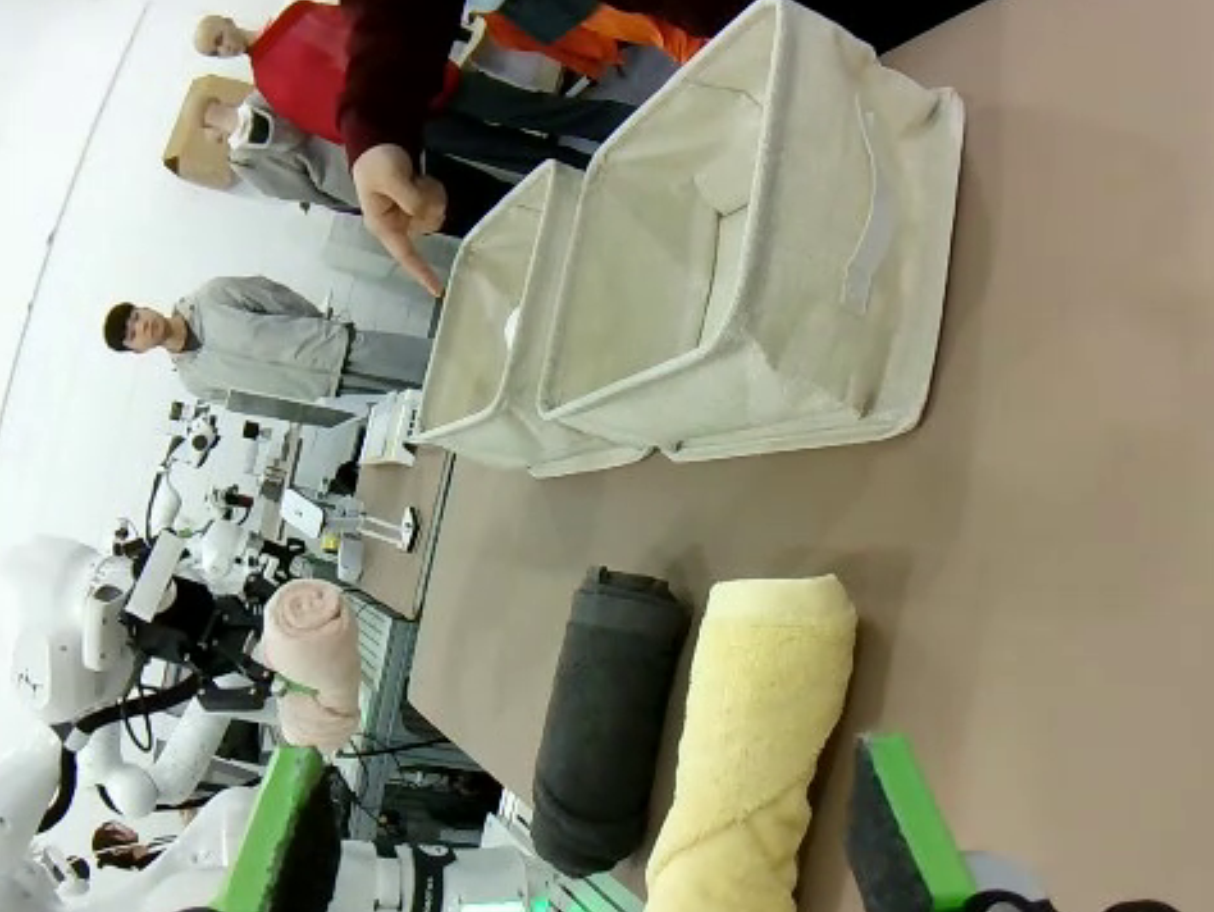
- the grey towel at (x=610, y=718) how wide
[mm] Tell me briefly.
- Side to side, the width of the grey towel at (x=610, y=718) is about 80 mm.
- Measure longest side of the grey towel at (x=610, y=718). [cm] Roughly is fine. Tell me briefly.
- A ruler laid along the grey towel at (x=610, y=718) would read about 21 cm.
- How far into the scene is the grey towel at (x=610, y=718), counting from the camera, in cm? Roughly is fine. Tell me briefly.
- In camera coordinates, the grey towel at (x=610, y=718) has a depth of 60 cm.
